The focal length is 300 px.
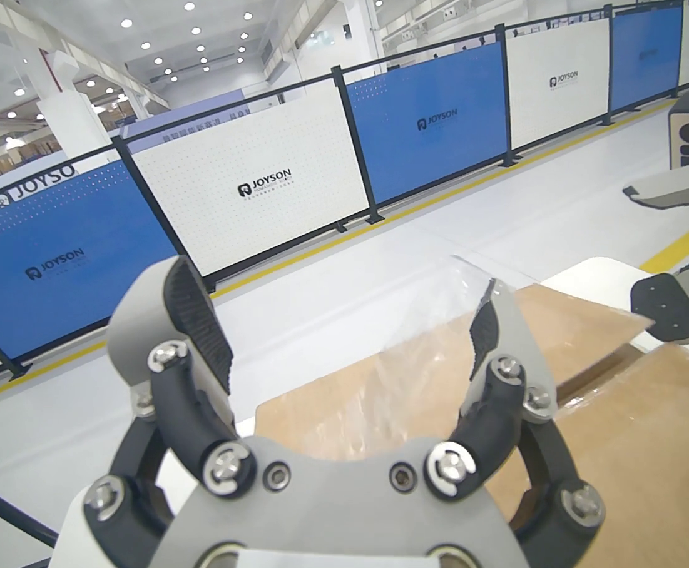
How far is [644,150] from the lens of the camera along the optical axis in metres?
2.27

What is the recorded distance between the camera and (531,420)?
80mm

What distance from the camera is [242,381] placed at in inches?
56.63

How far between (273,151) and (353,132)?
0.63m

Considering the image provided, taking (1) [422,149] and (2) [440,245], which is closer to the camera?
(2) [440,245]

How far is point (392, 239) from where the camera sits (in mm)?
2227

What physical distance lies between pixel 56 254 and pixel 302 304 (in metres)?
1.69

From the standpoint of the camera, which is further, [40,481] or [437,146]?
[437,146]

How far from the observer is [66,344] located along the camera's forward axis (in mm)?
2207

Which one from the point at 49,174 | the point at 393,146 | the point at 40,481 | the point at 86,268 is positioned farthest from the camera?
the point at 393,146

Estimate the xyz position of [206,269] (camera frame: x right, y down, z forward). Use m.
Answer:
(-1.061, -0.109, 2.273)

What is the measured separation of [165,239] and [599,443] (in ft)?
7.87

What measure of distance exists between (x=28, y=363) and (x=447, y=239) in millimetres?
3237

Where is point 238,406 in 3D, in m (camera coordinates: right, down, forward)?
(-0.463, 0.537, 1.313)

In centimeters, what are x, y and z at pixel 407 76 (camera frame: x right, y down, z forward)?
(48.0, -159.6, 217.0)

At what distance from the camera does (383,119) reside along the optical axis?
2263 millimetres

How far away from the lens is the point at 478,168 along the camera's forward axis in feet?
9.11

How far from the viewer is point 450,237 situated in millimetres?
2011

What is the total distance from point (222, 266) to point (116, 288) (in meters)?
0.76

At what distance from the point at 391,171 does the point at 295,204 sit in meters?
0.87

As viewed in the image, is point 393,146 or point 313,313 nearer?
point 313,313

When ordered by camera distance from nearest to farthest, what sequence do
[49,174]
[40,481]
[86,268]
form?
[40,481], [49,174], [86,268]

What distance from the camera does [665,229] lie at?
1477 millimetres
